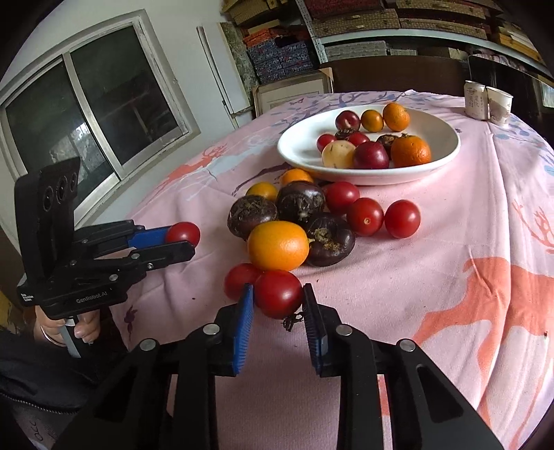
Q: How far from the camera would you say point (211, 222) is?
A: roughly 25.3 cm
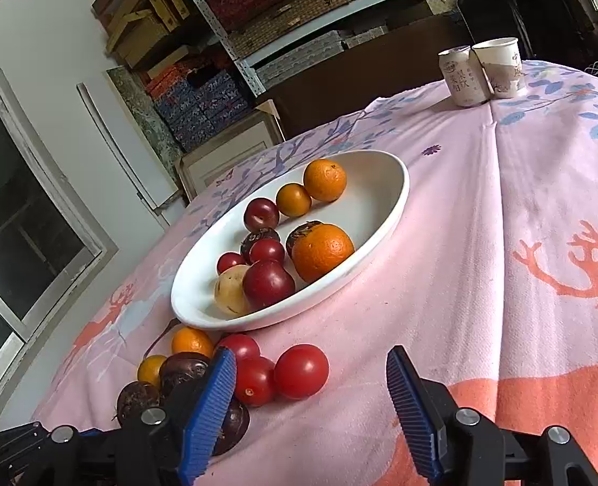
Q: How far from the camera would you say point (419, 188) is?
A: roughly 30.0 cm
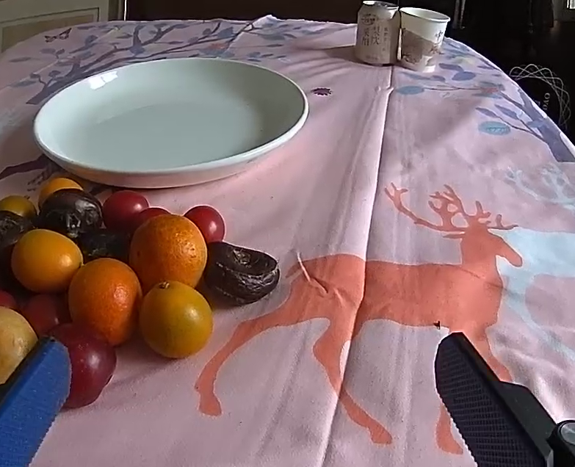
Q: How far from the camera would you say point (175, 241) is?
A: roughly 23.2 cm
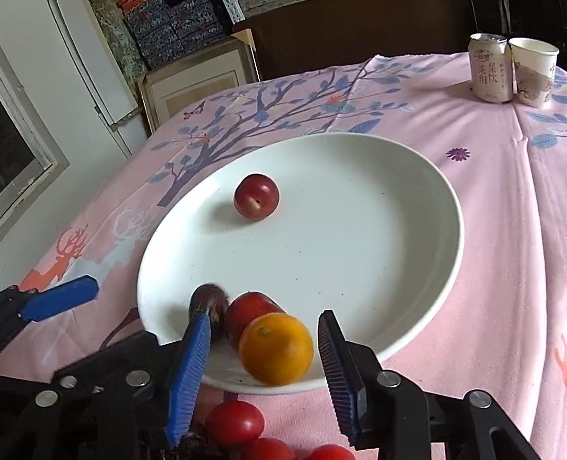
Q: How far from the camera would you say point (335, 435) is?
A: roughly 14.8 cm
